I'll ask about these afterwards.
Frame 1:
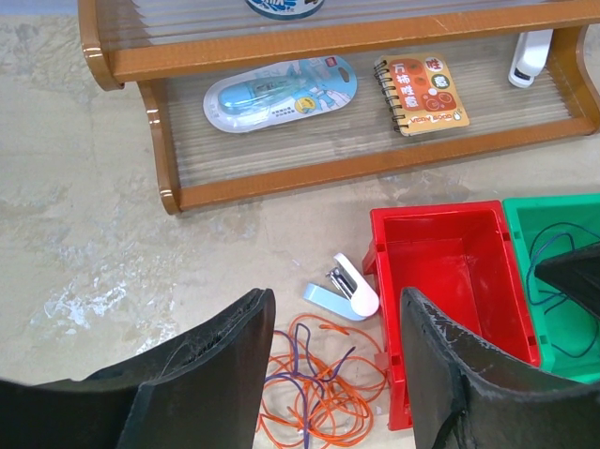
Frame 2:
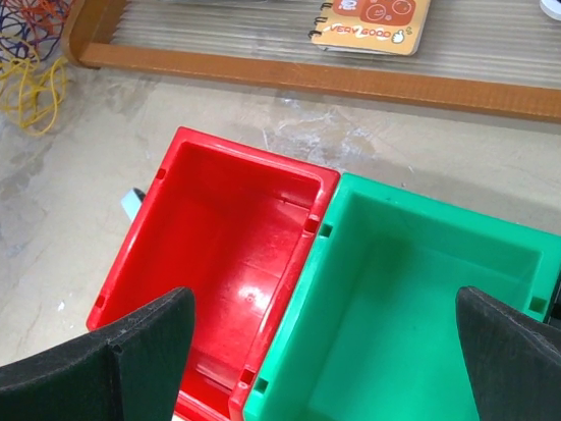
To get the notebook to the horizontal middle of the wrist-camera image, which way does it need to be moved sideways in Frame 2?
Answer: left
